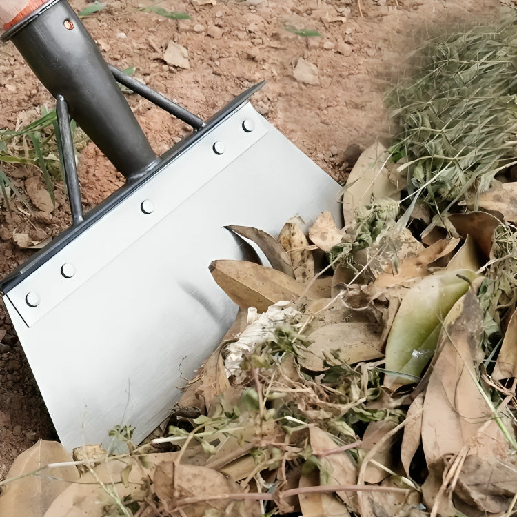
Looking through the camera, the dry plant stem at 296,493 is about 484 millimeters away.
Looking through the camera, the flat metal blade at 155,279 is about 603 millimeters away.
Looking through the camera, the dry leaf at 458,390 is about 526 millimeters away.
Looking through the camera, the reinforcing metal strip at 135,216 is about 603 millimeters away.
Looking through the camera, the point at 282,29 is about 782 millimeters away.
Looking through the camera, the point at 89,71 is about 587 millimeters away.
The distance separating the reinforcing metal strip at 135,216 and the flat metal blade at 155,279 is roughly 44 millimeters.
